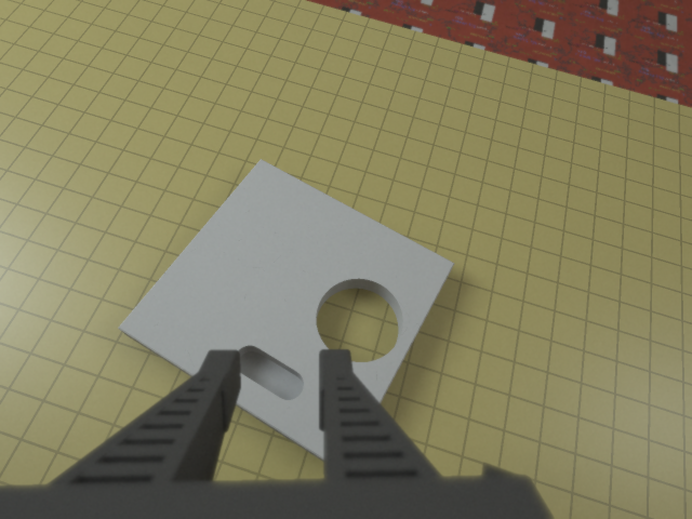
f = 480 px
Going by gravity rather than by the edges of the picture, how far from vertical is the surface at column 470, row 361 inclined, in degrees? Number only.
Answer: 90
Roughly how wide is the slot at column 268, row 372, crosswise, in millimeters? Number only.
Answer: 11
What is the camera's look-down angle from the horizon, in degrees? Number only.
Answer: 64
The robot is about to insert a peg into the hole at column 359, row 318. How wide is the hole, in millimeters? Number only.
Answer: 36
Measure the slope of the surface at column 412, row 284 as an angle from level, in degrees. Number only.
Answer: 0
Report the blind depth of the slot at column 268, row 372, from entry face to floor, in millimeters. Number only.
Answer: 9
